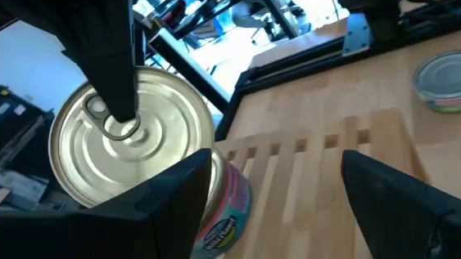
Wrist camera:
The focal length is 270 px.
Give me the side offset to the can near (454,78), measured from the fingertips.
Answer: 9.5 inches to the right
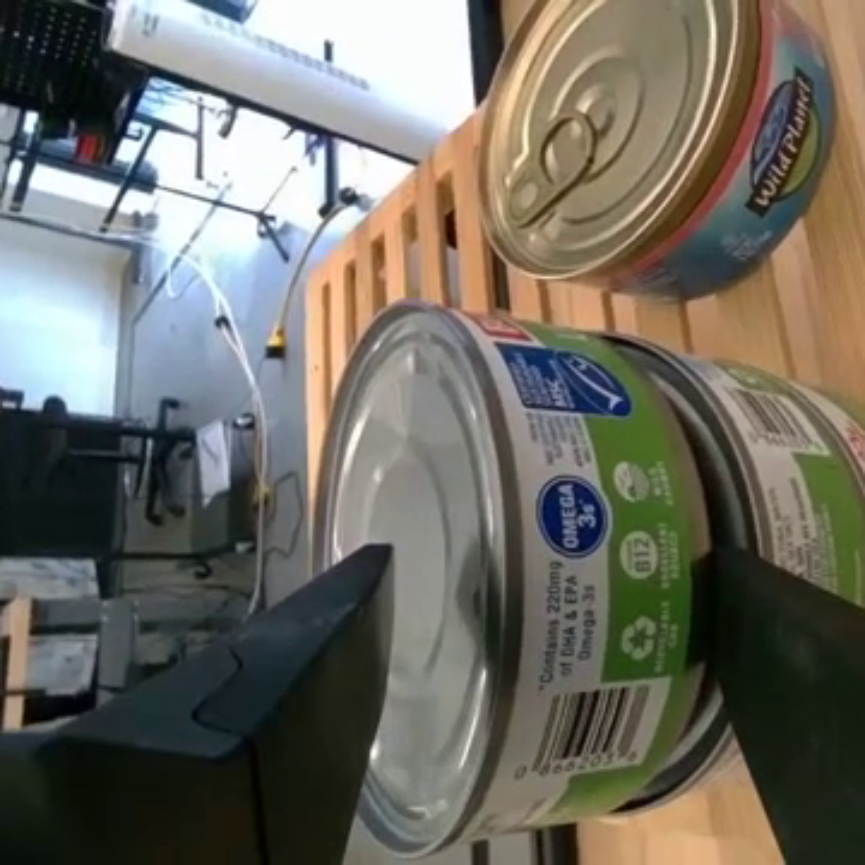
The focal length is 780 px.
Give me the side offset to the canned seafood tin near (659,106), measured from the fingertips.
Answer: 1.1 inches to the right
